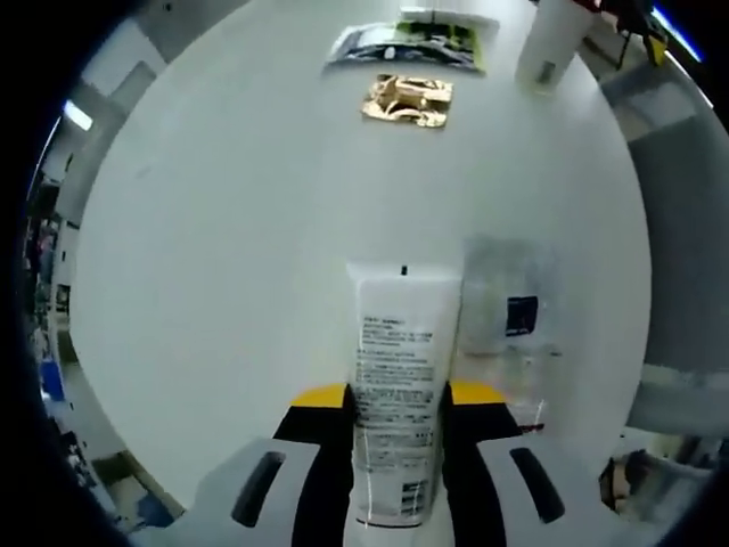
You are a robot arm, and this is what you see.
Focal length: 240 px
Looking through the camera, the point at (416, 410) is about 0.100m away.
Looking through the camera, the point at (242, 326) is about 0.133m away.
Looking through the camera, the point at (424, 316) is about 0.100m away.
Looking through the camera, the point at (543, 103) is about 0.145m away.
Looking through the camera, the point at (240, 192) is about 0.145m away.
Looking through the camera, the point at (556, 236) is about 0.130m away.
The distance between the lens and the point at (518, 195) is 0.135m.
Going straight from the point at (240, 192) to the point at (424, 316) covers 0.155m.
